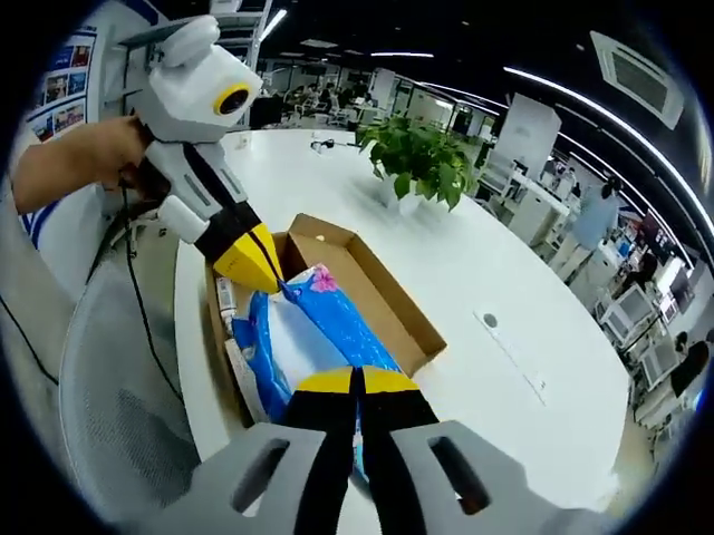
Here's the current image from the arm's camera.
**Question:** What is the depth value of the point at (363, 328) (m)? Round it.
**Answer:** Roughly 0.15 m.

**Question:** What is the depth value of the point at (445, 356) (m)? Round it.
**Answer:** Roughly 0.38 m.

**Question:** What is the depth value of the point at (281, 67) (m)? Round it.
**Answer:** Roughly 4.33 m.

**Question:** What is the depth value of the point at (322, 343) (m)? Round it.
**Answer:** Roughly 0.14 m.

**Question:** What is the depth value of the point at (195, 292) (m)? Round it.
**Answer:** Roughly 0.36 m.

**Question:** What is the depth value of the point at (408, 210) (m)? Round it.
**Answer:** Roughly 0.74 m.

